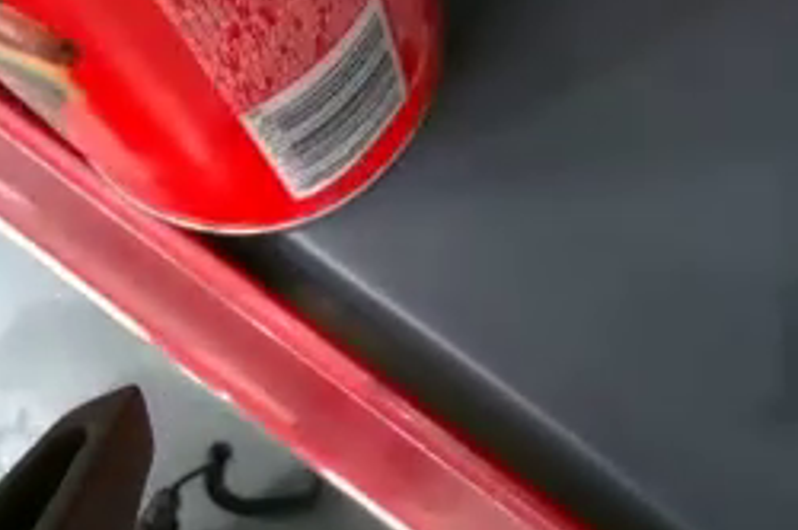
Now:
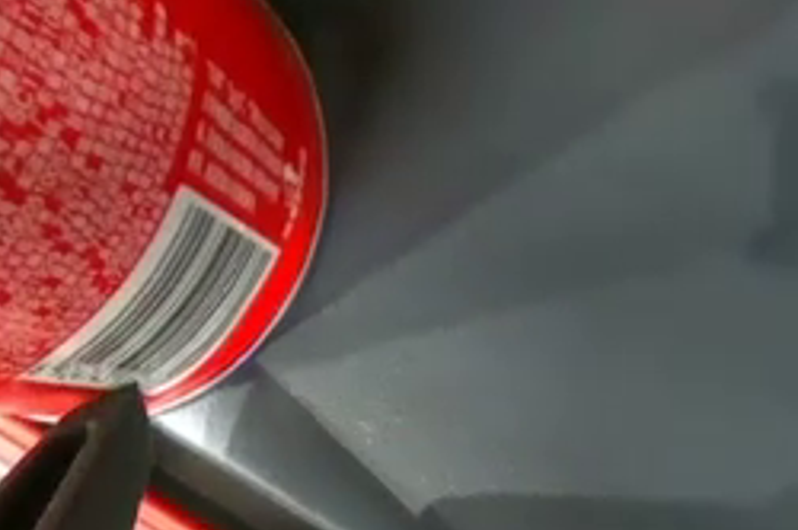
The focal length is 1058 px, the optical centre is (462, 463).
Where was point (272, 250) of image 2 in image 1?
[403, 92]
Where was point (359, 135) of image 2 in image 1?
[479, 33]
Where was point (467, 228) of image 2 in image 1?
[555, 112]
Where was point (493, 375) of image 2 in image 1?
[564, 225]
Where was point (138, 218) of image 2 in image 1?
[356, 12]
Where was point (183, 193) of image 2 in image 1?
out of view
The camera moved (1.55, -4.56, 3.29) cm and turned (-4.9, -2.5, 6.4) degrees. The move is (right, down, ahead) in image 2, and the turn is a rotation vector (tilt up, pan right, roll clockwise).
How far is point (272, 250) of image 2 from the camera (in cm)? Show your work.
In image 1: (403, 92)
Lens distortion: small
Without the rotation = (403, 92) rotated by (4.9, 2.5, -6.4) degrees = (400, -5)
Shift in y = -5 - 250 = -255 px
Pixels from centre = -5 - 463 = -468 px
Depth = (focal length × move down - pixels from centre × move ahead) / shift = (1058 × (-4.56) - (-468) × 3.29) / (-255) = (-4824.48 - (-1539.72)) / (-255) = -3284.76 / (-255) = 12.9 cm
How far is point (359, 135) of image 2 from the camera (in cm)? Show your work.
In image 1: (479, 33)
Lens distortion: small
Without the rotation = (479, 33) rotated by (4.9, 2.5, -6.4) degrees = (472, -78)
Shift in y = -78 - 135 = -213 px
Pixels from centre = -78 - 463 = -541 px
Depth = (focal length × move down - pixels from centre × move ahead) / shift = (1058 × (-4.56) - (-541) × 3.29) / (-213) = (-4824.48 - (-1779.89)) / (-213) = -3044.59 / (-213) = 14.3 cm
